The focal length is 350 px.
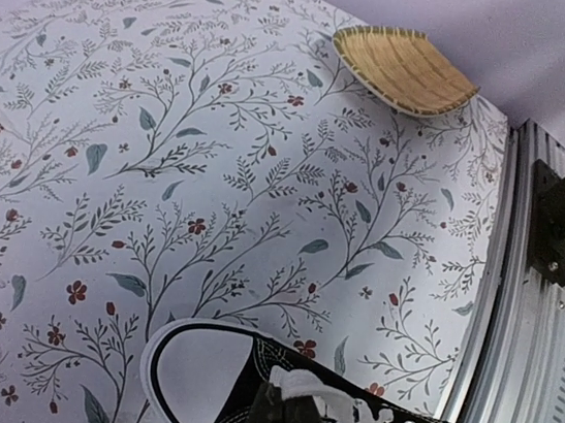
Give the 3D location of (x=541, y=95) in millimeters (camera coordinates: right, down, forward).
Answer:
(438, -199, 463)

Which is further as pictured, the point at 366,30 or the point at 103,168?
the point at 366,30

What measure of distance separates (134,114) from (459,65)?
0.503 m

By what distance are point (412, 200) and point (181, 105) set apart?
9.61 inches

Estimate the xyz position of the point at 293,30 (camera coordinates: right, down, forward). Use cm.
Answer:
(1.5, -24.7, 43.8)

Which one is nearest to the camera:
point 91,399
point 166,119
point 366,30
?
point 91,399

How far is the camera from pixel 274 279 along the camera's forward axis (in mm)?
259

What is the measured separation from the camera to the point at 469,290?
0.292 m

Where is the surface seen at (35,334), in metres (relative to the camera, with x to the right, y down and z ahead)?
(-0.173, 0.085, 0.194)

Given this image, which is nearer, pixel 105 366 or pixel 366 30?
pixel 105 366

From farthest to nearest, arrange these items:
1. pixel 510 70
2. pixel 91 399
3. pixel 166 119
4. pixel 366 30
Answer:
1. pixel 510 70
2. pixel 366 30
3. pixel 166 119
4. pixel 91 399

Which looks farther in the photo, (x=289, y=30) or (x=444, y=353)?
(x=289, y=30)

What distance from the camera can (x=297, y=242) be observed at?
10.97 inches

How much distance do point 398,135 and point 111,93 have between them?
1.016 feet

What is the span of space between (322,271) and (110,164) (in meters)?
0.199

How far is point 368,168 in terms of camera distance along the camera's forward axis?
1.101ft

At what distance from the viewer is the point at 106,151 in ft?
0.921

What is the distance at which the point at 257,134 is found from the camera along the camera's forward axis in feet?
1.068

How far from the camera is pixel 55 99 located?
0.973ft

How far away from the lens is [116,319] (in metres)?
0.217

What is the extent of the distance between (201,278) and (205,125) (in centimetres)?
14.8

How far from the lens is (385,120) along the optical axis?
382 millimetres

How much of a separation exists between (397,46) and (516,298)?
361 millimetres
